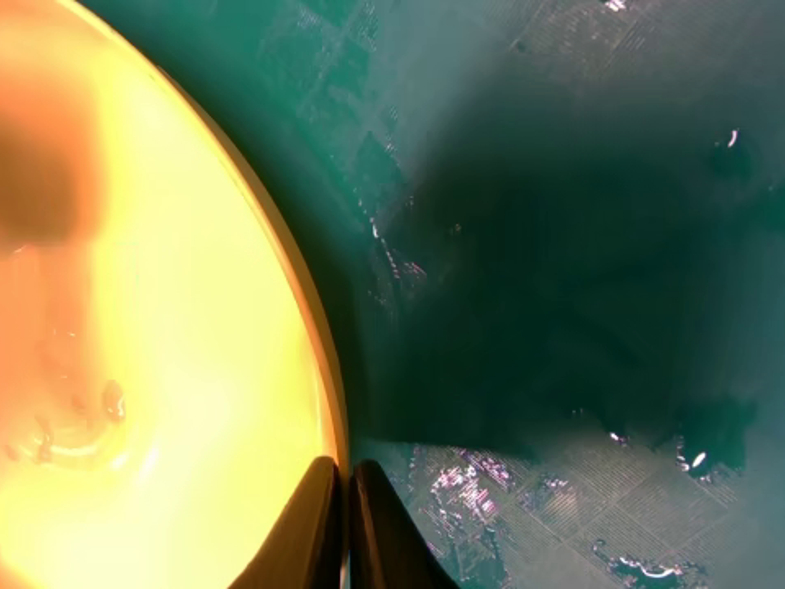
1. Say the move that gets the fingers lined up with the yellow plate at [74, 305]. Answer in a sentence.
The lateral and vertical move bringing the gripper in line with the yellow plate is 67 mm to the left and 14 mm up.
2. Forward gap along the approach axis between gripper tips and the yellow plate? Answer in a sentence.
The approach-axis offset between the TCP and the yellow plate is 46 mm.
